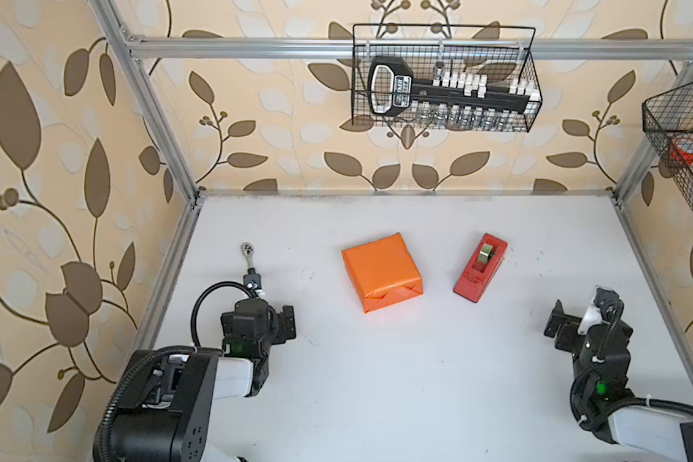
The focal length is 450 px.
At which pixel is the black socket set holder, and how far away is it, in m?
(391, 86), 0.852 m
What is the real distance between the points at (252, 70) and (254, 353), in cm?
61.3
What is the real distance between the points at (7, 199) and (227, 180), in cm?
59.3
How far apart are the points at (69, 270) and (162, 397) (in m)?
0.426
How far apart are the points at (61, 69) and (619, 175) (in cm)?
128.1
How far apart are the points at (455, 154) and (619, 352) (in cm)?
64.3
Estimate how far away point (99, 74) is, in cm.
88.9
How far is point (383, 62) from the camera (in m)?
0.815
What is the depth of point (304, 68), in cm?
98.0
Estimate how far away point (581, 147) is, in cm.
113.2
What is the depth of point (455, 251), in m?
1.069
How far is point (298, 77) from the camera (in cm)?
100.0
